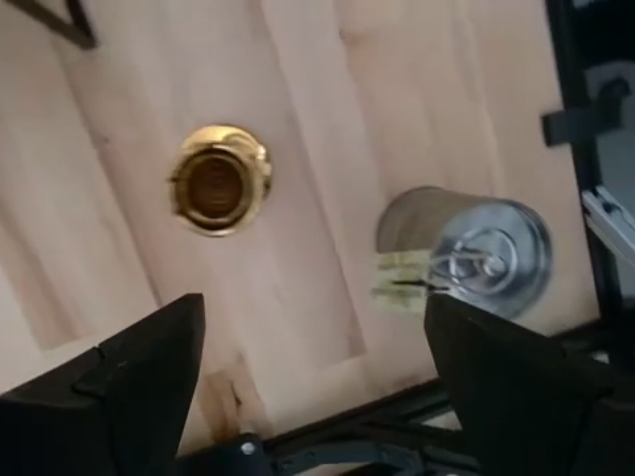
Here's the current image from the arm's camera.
Pixel (627, 217) appears at a camera distance of 34.7 cm.
Relative to the camera, pixel (85, 77) sits at a depth of 27.2 cm.
The actual distance between pixel (633, 85) and pixel (553, 173) is close to 8.8 cm.
The range from the camera to pixel (553, 173) is 35.4 cm.
The camera's distance to pixel (459, 49) is greater than its distance to pixel (595, 392) by 25.8 cm.
In camera coordinates, pixel (394, 36) has a depth of 30.9 cm.
The estimated depth of pixel (633, 85) from the camera is 35.2 cm.
The vector from pixel (459, 49) to pixel (627, 217) has a length of 18.3 cm.
